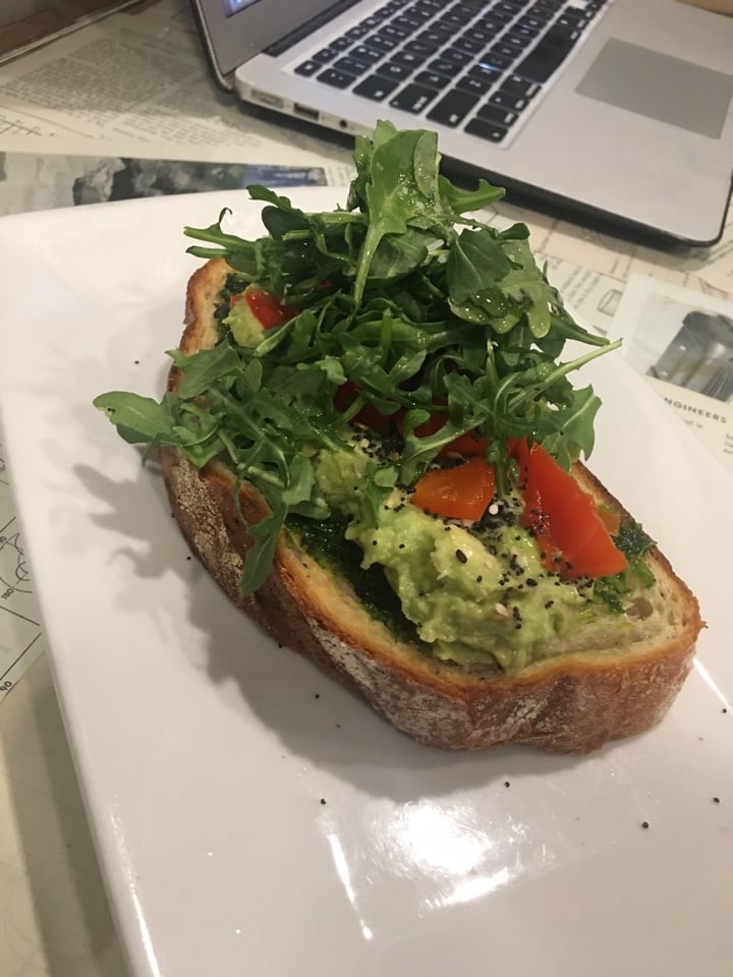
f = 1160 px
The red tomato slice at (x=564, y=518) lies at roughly 9.8 in from the camera.
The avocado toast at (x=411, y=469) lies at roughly 9.6 in from the camera.
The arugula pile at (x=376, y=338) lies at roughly 10.0 in from the camera.
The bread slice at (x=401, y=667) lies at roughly 9.7 in from the camera.
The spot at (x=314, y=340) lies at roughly 10.1 in from the camera.
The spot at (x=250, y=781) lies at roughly 9.5 in from the camera.
